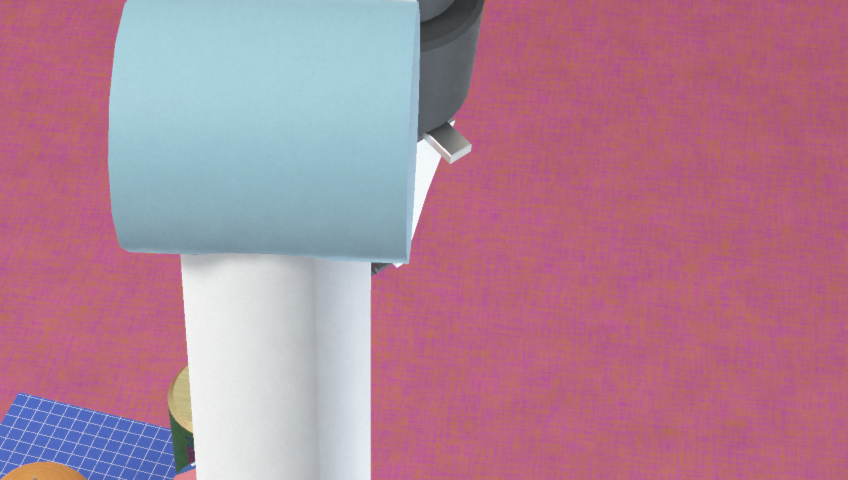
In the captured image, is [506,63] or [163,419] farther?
[506,63]

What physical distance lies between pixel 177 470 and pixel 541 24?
5.137 ft

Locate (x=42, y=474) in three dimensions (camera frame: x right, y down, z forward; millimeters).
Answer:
(-244, 150, 1326)

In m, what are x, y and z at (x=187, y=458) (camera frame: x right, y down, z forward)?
(-0.152, 0.140, 1.329)

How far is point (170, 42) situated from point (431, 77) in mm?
371

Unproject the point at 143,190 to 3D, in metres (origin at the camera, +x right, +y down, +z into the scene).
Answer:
(-0.076, -0.013, 0.557)

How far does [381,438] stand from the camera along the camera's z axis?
7.563 ft

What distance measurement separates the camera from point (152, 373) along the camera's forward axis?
236.9 cm

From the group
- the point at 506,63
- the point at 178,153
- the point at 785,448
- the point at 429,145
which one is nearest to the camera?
the point at 178,153

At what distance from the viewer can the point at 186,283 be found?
60.9 centimetres

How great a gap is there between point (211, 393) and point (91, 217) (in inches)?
77.07

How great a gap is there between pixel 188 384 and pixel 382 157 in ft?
2.619

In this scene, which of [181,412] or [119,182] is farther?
[181,412]

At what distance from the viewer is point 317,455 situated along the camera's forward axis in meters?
0.632

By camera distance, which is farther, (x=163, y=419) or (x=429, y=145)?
(x=163, y=419)

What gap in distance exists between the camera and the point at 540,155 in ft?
8.653

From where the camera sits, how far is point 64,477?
132.8 cm

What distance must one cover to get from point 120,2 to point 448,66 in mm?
1989

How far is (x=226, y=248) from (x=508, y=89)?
216.9cm

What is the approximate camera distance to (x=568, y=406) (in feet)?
7.682

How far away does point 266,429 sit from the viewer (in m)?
0.622

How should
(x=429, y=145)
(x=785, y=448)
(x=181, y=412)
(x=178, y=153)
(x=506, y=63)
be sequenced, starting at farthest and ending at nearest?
(x=506, y=63) → (x=785, y=448) → (x=181, y=412) → (x=429, y=145) → (x=178, y=153)

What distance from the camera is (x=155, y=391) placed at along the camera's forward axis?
92.53 inches
